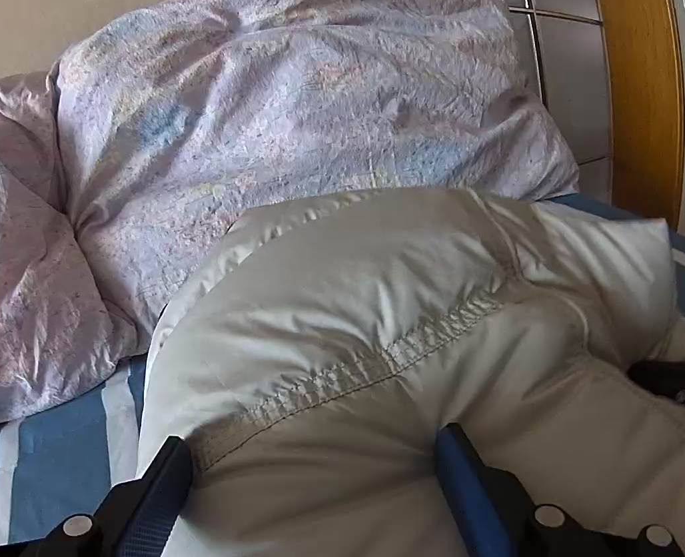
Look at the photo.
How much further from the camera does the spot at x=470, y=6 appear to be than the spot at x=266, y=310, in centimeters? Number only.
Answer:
29.3
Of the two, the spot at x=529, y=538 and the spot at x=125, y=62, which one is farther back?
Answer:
spot at x=125, y=62
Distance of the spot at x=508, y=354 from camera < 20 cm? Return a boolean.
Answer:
True
